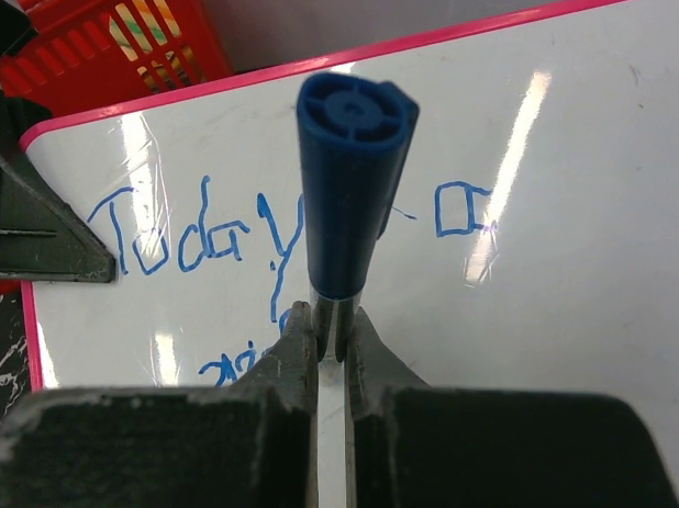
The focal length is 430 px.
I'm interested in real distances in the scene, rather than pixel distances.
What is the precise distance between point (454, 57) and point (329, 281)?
163 mm

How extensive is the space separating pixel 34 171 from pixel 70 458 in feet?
0.802

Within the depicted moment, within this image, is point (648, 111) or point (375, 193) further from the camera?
point (648, 111)

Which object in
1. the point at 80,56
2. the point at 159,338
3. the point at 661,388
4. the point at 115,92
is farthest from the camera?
the point at 115,92

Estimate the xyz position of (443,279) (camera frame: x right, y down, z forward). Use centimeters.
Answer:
(4.7, 1.1, 19.3)

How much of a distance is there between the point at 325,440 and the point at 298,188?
0.118m

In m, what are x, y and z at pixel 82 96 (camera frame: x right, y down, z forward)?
(-0.236, -0.145, 0.394)

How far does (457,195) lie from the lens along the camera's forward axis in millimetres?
194

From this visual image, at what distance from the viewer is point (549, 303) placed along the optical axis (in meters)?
0.180

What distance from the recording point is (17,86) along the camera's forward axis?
37.0cm

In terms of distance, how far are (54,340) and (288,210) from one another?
13.8 centimetres

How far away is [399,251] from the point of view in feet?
0.655

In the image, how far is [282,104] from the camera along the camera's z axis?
204mm

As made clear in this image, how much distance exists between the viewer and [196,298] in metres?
0.208

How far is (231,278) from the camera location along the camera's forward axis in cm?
20.5

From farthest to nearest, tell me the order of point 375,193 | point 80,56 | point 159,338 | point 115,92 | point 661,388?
point 115,92
point 80,56
point 159,338
point 661,388
point 375,193

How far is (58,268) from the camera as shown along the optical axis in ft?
0.692

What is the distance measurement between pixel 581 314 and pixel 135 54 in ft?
1.359

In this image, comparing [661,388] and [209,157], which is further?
[209,157]

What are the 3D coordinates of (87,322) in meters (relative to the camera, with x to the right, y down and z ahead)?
(-0.127, 0.034, 0.215)

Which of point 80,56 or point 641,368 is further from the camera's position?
point 80,56

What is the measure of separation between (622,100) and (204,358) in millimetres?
218

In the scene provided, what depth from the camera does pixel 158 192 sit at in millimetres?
213
